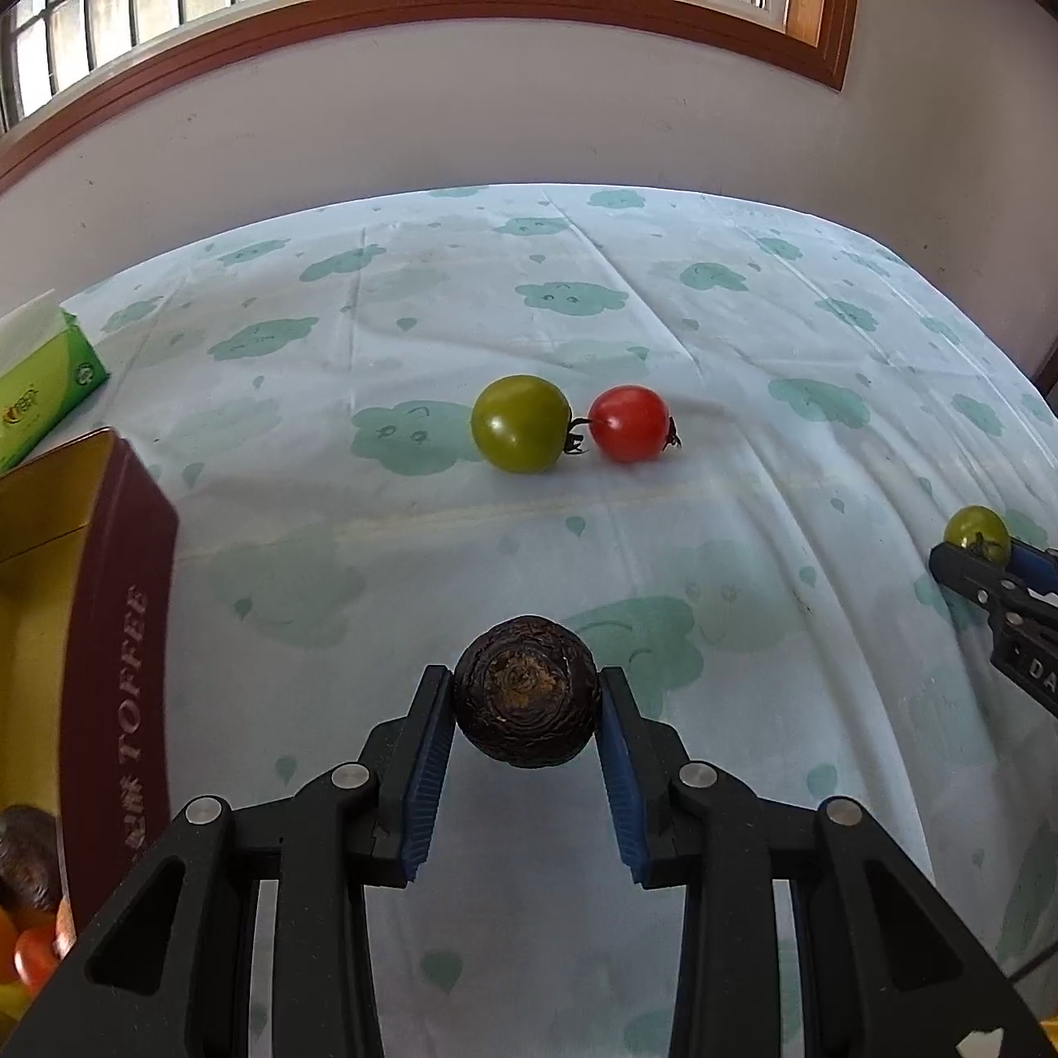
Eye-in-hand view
If this scene were split into depth-ordered layers for compositing, would the layer for the green tomato at (x=521, y=417) sit above the layer for the dark wrinkled round fruit at (x=526, y=688)?
Answer:
no
If you swept your eyes down from the top edge of the picture, which of the green tomato at (x=521, y=417) or the dark wrinkled round fruit at (x=526, y=688) would you come to first?
Answer:
the green tomato
If a scanner read this picture from top to bottom, which of the red tomato at (x=630, y=420) or the dark wrinkled round fruit at (x=526, y=688) would get scanned last?
Answer:
the dark wrinkled round fruit
